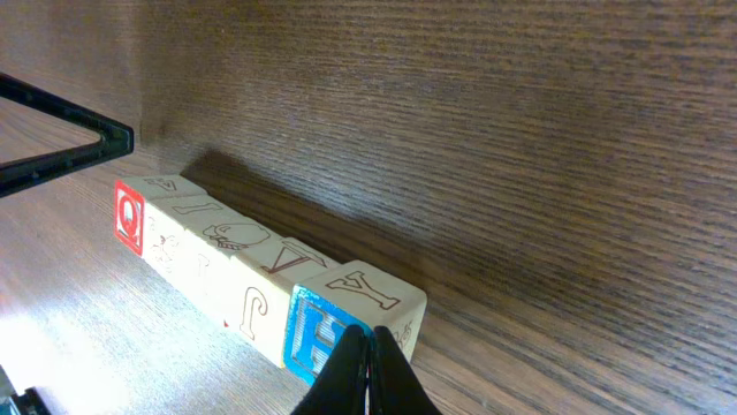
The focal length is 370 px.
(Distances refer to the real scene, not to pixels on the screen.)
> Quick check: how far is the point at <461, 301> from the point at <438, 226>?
2.4 cm
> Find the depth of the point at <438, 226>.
11.6 cm
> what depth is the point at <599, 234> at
9.1 cm
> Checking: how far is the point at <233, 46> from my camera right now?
16.2 cm
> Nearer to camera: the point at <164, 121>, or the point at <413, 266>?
the point at <413, 266>
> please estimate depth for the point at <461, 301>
11.4 cm
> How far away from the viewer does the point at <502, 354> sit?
10.9 cm
